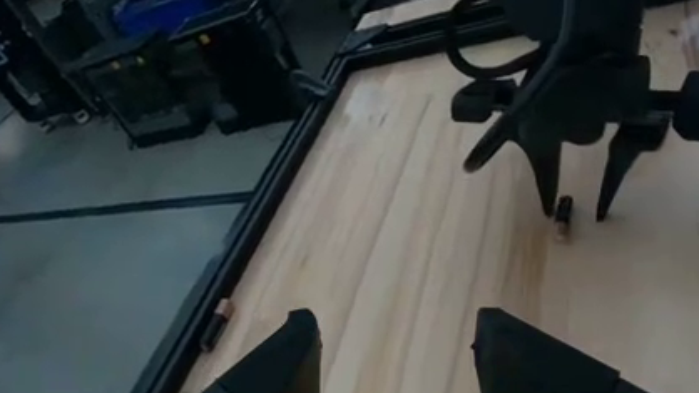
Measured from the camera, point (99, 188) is 2.90 m away.
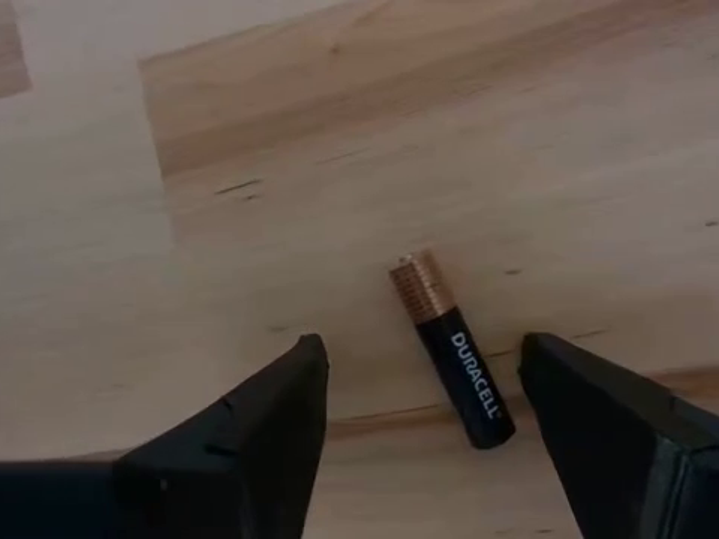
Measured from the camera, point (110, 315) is 0.12 m away.
